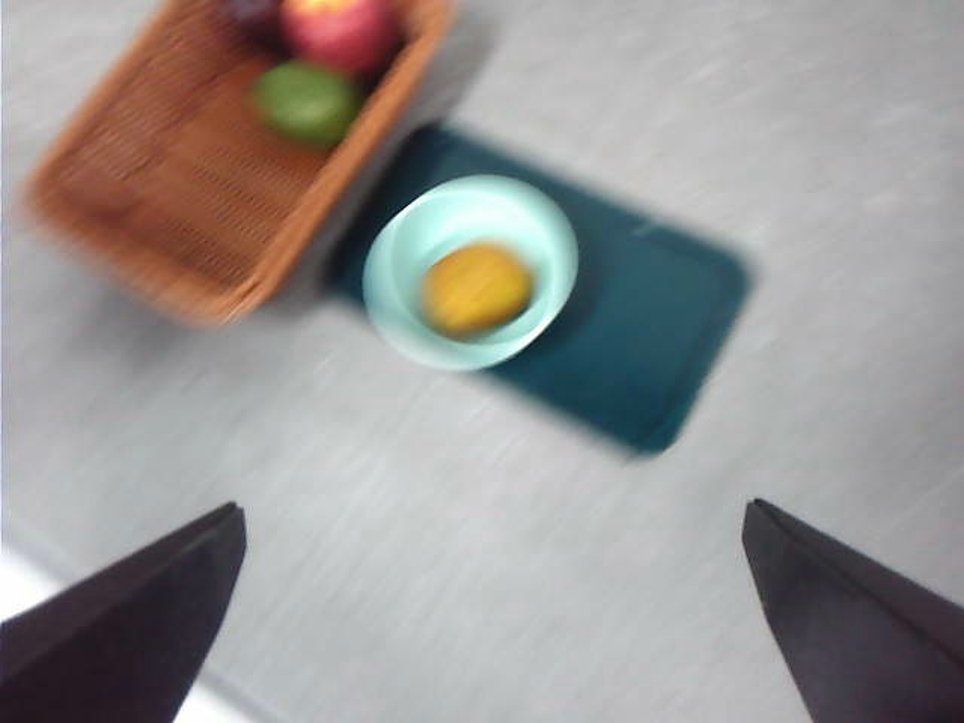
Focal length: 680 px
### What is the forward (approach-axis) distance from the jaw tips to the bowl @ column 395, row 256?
around 32.4 centimeters

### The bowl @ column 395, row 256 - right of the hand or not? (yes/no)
no

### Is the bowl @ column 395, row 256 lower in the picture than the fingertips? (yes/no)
no

